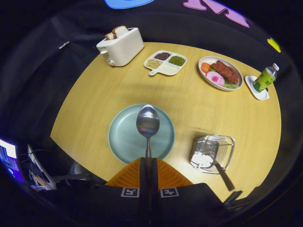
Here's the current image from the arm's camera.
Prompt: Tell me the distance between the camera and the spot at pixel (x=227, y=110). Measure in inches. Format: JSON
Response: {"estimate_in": 11.9}

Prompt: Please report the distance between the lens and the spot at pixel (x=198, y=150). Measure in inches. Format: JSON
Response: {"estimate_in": 9.6}

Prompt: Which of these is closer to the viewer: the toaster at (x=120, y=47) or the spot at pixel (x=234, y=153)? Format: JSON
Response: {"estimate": "spot at pixel (x=234, y=153)"}

